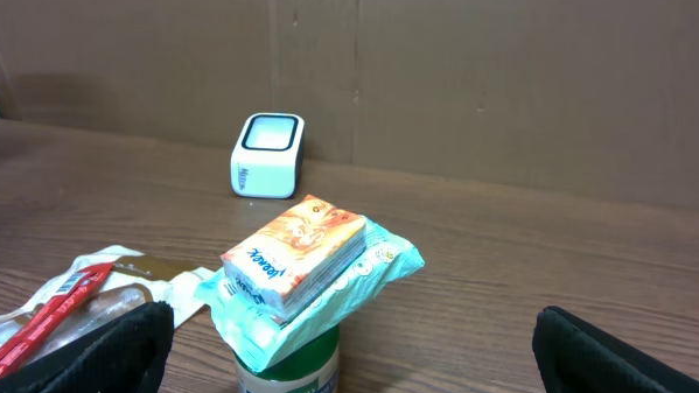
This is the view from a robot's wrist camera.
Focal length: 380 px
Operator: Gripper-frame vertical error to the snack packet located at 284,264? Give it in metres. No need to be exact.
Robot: down by 0.05
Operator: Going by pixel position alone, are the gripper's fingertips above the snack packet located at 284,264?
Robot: no
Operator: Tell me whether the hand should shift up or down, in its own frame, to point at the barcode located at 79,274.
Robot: down
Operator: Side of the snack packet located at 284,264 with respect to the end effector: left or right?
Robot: left
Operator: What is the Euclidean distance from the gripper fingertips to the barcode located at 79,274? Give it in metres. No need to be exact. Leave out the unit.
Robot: 0.34
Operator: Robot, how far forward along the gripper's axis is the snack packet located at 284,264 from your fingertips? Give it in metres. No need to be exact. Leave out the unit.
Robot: 0.10
